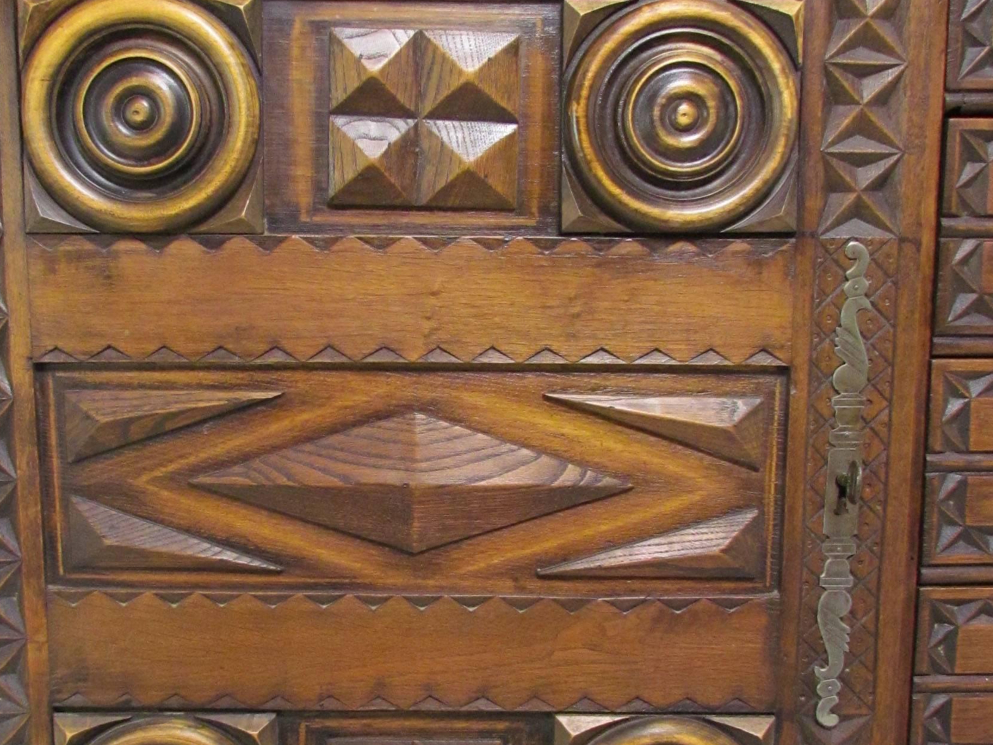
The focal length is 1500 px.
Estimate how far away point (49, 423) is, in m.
0.848
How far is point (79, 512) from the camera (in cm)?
85.4
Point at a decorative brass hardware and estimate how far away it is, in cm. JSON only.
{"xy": [841, 481], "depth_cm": 84.6}
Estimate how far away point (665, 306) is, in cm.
83.9
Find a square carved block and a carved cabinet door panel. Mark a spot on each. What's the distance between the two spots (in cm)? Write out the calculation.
Square carved block: at (413, 116), depth ≈ 82.9 cm
Carved cabinet door panel: at (420, 422), depth ≈ 84.7 cm
Gap in the image plane ≈ 16.9 cm
Depth gap = 84.7 - 82.9 = 1.8 cm
Distance = √(gap in the image plane² + depth gap²) = √(16.9² + 1.8²) = 17.0 cm
